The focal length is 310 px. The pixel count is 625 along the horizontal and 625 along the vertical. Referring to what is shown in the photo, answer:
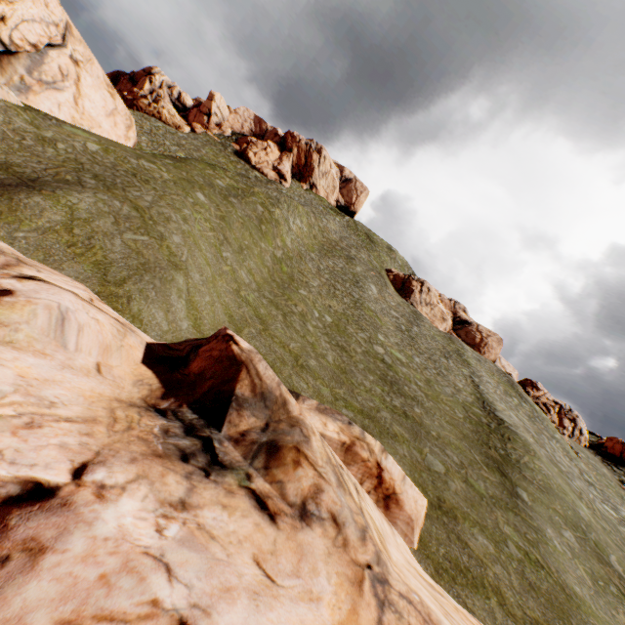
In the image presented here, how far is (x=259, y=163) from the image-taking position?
213ft

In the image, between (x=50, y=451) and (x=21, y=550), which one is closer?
(x=21, y=550)

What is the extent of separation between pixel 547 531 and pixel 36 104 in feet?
130

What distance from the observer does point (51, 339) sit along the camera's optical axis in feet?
24.2

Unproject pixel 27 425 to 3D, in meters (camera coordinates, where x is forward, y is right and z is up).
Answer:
(5.36, -4.89, -1.94)

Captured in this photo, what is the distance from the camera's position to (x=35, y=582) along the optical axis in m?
3.39

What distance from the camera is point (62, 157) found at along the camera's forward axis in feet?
54.5

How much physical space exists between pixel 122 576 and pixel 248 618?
5.27ft

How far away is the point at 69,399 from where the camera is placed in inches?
263

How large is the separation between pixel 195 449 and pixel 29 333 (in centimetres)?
452

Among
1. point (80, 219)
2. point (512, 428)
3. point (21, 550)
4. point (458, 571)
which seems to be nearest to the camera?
point (21, 550)

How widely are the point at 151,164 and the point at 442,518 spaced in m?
27.6

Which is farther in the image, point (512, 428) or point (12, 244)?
point (512, 428)

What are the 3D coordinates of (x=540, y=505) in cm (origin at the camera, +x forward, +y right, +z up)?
(1880, 1372, -1160)

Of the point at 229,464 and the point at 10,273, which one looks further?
the point at 10,273

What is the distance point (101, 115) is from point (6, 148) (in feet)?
41.7

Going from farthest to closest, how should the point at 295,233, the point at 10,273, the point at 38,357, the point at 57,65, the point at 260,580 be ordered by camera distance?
the point at 295,233 > the point at 57,65 > the point at 10,273 > the point at 38,357 > the point at 260,580

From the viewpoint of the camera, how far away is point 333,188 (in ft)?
252

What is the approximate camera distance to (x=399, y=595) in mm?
5973

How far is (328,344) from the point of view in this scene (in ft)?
80.2

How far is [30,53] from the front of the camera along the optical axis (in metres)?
19.1

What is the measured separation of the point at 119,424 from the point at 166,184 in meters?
19.2

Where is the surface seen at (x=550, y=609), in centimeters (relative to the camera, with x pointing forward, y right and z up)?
(1177, 895, -1120)
